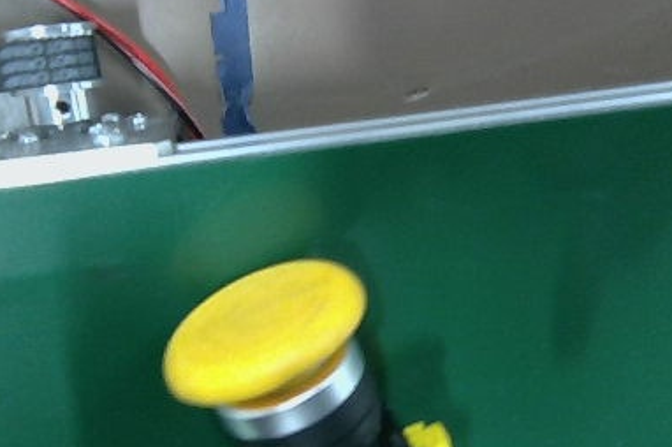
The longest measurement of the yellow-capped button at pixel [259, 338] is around four centimetres.
